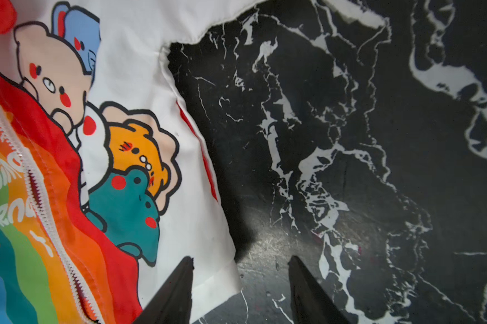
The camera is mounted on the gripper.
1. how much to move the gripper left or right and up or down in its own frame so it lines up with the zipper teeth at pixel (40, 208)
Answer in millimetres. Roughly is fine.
195mm to the left, 32mm down.
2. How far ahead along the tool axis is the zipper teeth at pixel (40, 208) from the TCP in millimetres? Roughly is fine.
About 76mm.
